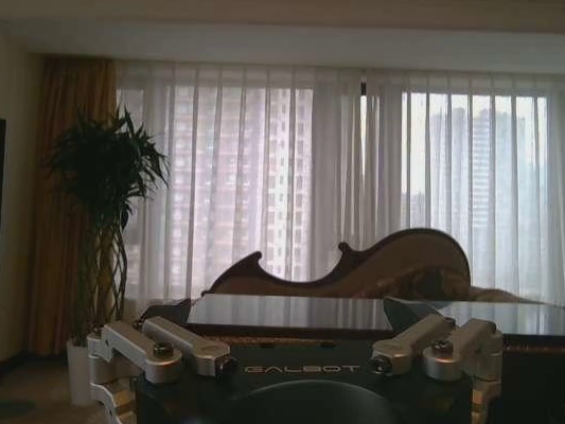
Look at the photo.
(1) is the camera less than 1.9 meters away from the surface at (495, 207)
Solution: No
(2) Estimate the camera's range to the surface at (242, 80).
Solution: 3.33 meters
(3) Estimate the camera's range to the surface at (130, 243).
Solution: 3.26 meters
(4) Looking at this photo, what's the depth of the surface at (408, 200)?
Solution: 3.37 meters
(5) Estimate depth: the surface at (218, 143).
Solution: 3.30 meters
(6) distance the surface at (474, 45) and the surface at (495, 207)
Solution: 1.32 meters
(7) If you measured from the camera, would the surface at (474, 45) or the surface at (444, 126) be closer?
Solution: The surface at (474, 45)
